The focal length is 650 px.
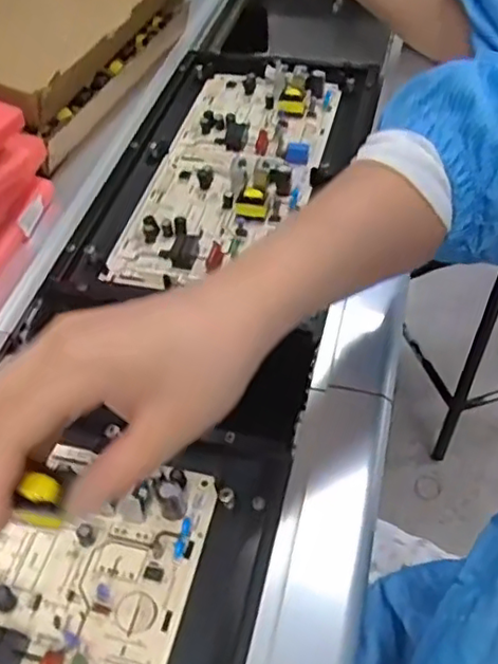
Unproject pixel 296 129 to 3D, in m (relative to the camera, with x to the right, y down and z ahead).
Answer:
(0.042, -0.177, 0.577)

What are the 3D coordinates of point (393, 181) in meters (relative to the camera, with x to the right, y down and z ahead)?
(0.066, -0.069, 0.302)

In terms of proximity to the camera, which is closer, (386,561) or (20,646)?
(20,646)

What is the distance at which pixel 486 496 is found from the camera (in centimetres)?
110.8

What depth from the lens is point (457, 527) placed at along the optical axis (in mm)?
1086

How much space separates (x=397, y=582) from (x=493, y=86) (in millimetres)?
371

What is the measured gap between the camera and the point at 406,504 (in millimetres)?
1120

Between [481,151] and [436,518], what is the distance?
916 millimetres

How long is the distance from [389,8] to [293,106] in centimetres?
15.1

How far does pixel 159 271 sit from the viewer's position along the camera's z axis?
455 millimetres

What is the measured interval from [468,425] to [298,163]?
0.83m

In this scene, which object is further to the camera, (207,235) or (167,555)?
(207,235)

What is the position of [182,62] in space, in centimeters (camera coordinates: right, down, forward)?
(-6.4, -25.9, 63.6)

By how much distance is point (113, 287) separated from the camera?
0.46m

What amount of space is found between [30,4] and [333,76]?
0.33 metres

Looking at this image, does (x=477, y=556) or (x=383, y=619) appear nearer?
(x=477, y=556)

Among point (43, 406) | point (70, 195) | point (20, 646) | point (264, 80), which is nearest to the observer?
point (43, 406)

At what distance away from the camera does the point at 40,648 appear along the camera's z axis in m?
0.30

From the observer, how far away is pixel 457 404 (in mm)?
1113

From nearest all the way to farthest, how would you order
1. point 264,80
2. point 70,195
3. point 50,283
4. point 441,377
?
point 50,283 → point 70,195 → point 264,80 → point 441,377

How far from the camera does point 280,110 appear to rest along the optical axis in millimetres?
577

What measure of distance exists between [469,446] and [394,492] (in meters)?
0.17

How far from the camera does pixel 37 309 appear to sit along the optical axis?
454 mm
